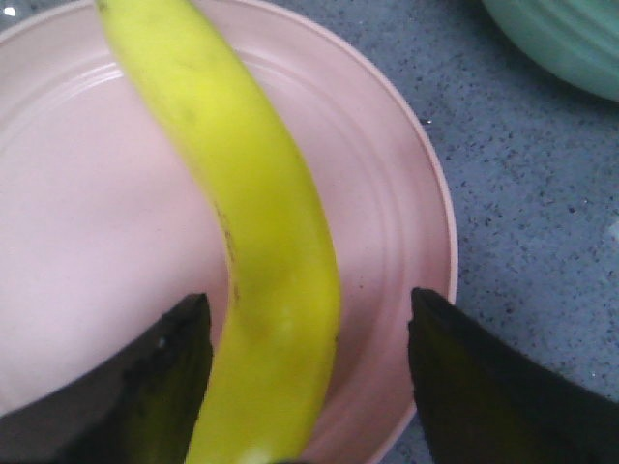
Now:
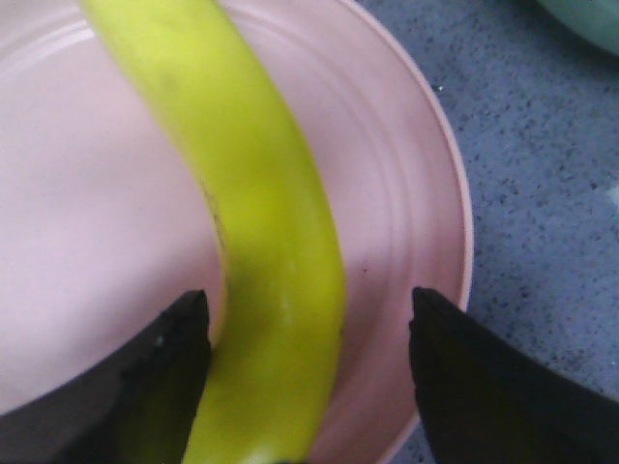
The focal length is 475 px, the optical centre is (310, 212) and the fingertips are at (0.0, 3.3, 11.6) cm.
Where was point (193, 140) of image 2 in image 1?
[209, 167]
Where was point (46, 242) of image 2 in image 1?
[73, 259]
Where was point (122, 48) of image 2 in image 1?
[148, 86]
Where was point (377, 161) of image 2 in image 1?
[372, 186]
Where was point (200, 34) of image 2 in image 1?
[216, 75]
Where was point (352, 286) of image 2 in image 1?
[348, 299]
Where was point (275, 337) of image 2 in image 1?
[276, 343]
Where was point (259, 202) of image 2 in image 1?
[266, 218]
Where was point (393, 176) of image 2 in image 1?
[386, 200]
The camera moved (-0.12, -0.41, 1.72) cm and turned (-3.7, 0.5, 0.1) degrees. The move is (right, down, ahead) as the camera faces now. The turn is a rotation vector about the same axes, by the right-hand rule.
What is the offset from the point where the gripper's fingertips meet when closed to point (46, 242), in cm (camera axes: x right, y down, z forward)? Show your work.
Match in image 1: (73, 259)
Lens distortion: small
With the camera's turn undone = (73, 259) rotated by (3.7, -0.5, -0.1) degrees = (69, 229)
Disparity in x = 69 - 46 = 23 px
Pixels from centre = 69 - 310 = -241 px
Depth = (focal length × move right - pixels from centre × move ahead) / disparity = (475 × (-0.12) - (-241) × 1.72) / 23 = (-57 - (-414.52)) / 23 = 357.52 / 23 = 15.5 cm
Right of the camera ≈ -8.4 cm
Down from the camera ≈ 1.0 cm
From the fingertips = (right, down, depth) - fingertips = (-8.4, 1.0, 15.5) - (0.0, 3.3, 11.6) = (-8.4, -2.3, 3.9) cm
Between the fingers? no
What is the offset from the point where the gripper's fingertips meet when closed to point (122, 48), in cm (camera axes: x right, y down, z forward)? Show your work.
Match in image 1: (148, 86)
Lens distortion: small
With the camera's turn undone = (148, 86) rotated by (3.7, -0.5, -0.1) degrees = (140, 52)
Disparity in x = 140 - 122 = 18 px
Pixels from centre = 140 - 310 = -170 px
Depth = (focal length × move right - pixels from centre × move ahead) / disparity = (475 × (-0.12) - (-170) × 1.72) / 18 = (-57 - (-292.4)) / 18 = 235.4 / 18 = 13.1 cm
Right of the camera = (x - centre x) × depth / focal length = (122 - 310) × 13.1 / 475 = -5.2 cm
Down from the camera = (y - centre y) × depth / focal length = (48 - 212) × 13.1 / 475 = -4.5 cm
From the fingertips = (right, down, depth) - fingertips = (-5.2, -4.5, 13.1) - (0.0, 3.3, 11.6) = (-5.2, -7.8, 1.5) cm
Between the fingers? no
